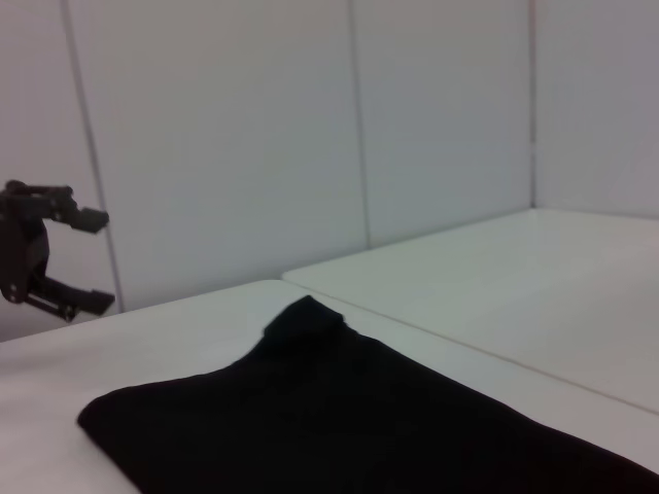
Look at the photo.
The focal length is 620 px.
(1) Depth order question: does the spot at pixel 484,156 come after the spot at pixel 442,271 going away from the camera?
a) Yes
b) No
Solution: a
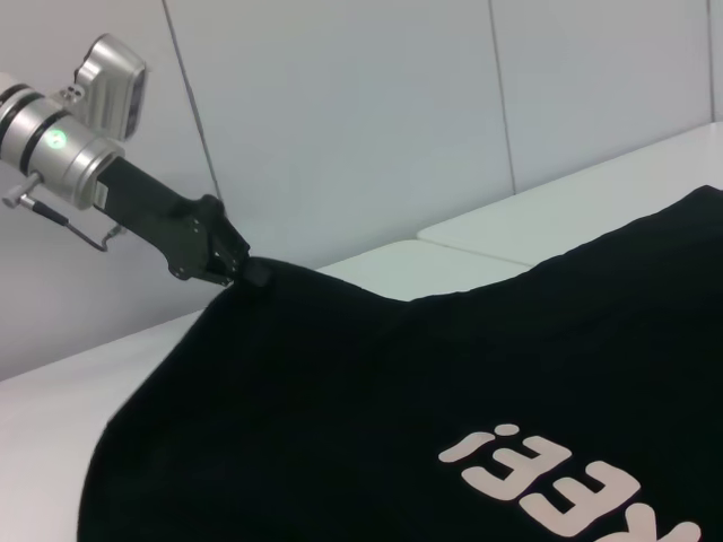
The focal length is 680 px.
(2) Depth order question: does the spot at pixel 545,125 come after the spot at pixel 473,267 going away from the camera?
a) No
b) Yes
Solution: b
